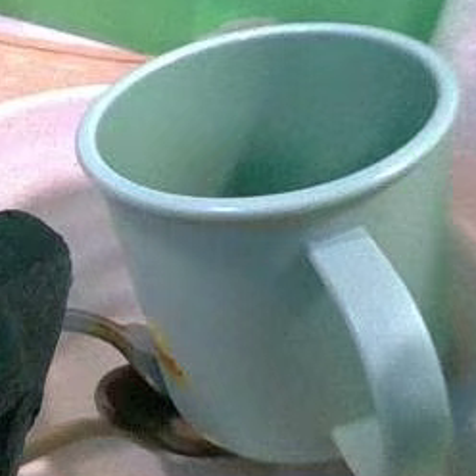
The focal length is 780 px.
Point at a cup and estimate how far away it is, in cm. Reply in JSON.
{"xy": [269, 225], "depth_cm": 13.8}
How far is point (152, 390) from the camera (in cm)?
19.9
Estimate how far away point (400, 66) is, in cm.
18.4
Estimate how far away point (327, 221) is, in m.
0.140
